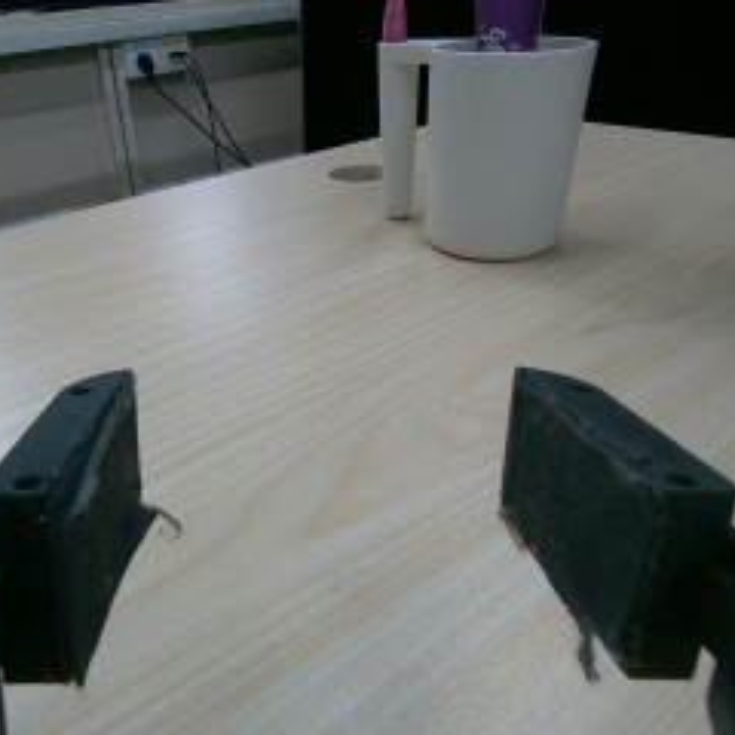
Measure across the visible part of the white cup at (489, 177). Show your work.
True size: about 9.5 cm
Opposite edges: (487, 54), (491, 260)
Apparent size = sqrt((491 - 487)^2 + (260 - 54)^2) = 206 px
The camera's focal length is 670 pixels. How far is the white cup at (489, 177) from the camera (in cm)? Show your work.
Depth = focal length * true size / apparent size = 670 * 9.5 / 206 = 30.9 cm
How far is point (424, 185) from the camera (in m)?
0.460
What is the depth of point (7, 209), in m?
1.517
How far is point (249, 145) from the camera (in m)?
1.756
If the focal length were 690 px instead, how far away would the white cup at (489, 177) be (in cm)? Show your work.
Depth = focal length * true size / apparent size = 690 * 9.5 / 206 = 31.8 cm
